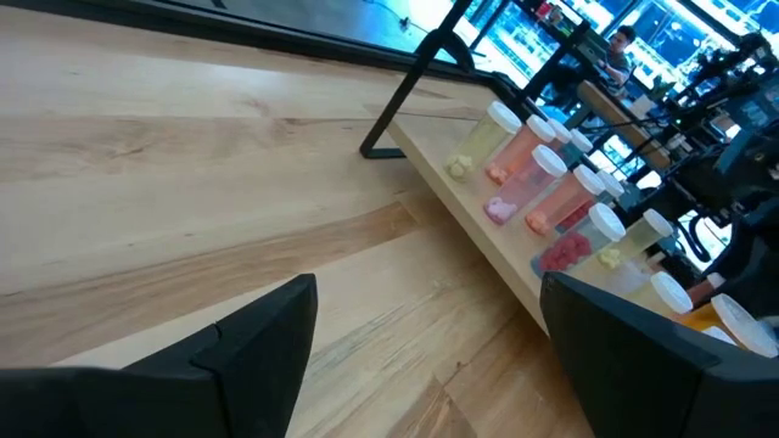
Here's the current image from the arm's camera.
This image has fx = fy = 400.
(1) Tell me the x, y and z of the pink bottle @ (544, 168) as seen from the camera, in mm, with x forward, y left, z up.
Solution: (267, -103, 37)
